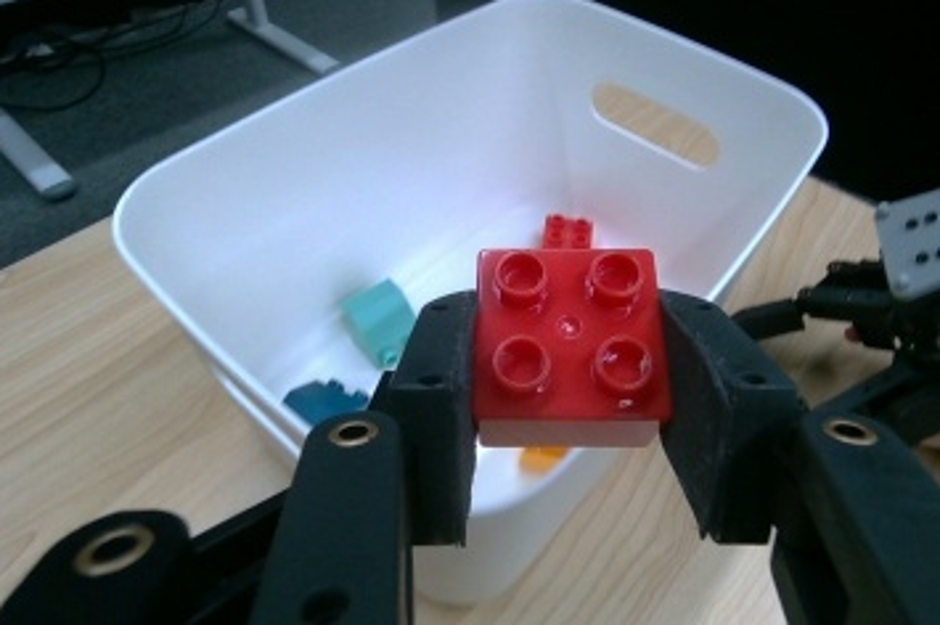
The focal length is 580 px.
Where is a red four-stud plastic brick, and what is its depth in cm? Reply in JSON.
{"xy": [565, 345], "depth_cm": 9.7}
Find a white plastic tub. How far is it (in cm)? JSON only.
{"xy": [210, 160], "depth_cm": 21.9}
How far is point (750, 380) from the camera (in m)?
0.076
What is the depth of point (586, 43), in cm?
32.2
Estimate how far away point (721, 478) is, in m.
0.076
